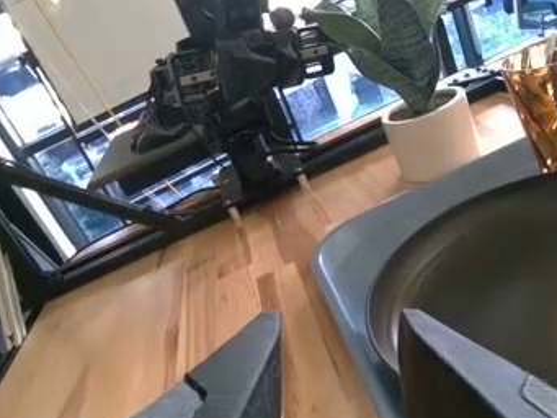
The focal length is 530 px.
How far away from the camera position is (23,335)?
2.290ft

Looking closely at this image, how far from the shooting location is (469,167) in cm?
53.2

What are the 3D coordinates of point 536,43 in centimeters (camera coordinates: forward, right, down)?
(46.6, 22.7, -14.5)

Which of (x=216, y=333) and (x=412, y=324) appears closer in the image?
(x=412, y=324)

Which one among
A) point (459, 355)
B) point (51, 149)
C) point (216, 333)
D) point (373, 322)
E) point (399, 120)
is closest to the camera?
point (459, 355)

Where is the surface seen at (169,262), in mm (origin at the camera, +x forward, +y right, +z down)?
(714, -146, 72)

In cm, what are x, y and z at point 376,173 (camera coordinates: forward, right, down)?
(68.3, 12.7, -4.4)

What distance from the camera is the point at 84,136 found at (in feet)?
9.739

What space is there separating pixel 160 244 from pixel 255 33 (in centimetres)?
34.3

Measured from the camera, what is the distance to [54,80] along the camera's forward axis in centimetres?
286.4

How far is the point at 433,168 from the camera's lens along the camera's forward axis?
0.586 m

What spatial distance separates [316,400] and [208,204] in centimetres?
46.7

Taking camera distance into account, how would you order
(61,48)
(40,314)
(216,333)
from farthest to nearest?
(61,48) → (40,314) → (216,333)

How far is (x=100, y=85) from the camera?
2837 mm

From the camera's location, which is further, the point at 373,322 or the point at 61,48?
the point at 61,48

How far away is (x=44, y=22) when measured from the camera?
275.0cm

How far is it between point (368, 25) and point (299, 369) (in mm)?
362

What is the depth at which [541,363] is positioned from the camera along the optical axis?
0.970ft

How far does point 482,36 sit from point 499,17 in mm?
125

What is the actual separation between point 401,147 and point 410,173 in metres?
0.034

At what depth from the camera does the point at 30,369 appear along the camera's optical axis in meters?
0.590

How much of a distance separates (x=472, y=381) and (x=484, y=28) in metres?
3.257

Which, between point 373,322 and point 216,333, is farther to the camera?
point 216,333
